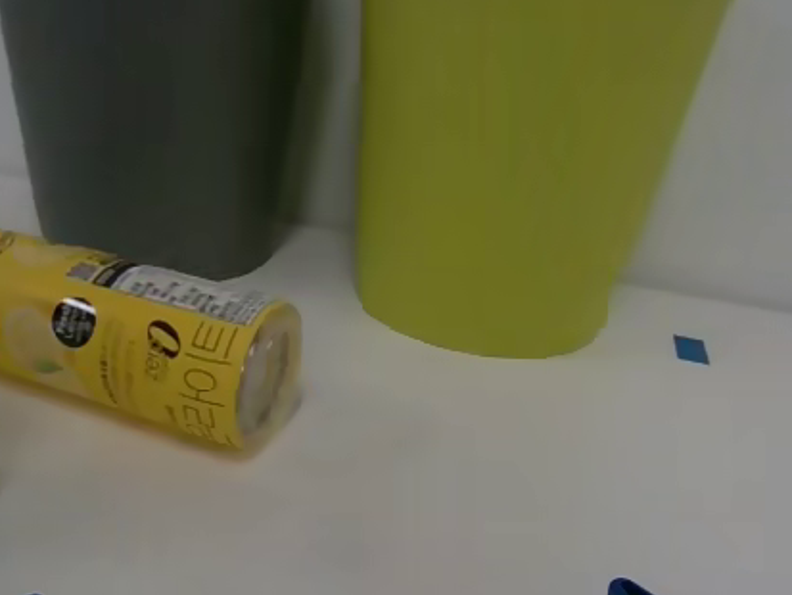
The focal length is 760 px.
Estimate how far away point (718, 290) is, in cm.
54.8
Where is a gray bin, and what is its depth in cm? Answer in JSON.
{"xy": [154, 33], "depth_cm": 38.4}
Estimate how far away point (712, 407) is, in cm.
39.7
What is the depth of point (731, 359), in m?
0.454
